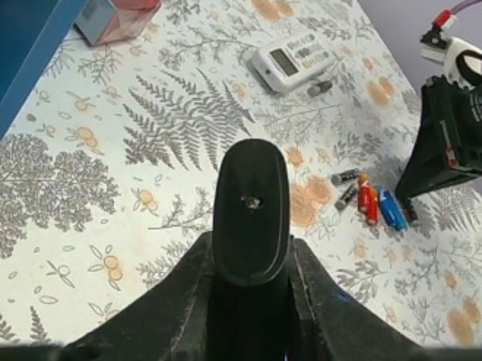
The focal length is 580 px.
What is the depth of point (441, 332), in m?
0.54
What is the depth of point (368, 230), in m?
0.55
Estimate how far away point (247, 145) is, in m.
0.12
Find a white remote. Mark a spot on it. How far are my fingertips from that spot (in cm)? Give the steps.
Where the fingertips would meet: pixel (255, 248), depth ≈ 14.9 cm
White remote: pixel (287, 63), depth ≈ 57.5 cm
Forward = object depth - fingertip depth = 57.5 - 14.9 = 42.6 cm
Right of the fingertips ≈ 2.8 cm
Down from the fingertips ≈ -13.4 cm
Straight-line distance = √(forward² + right² + down²) = √(42.6² + 2.8² + (-13.4)²) = 44.7 cm
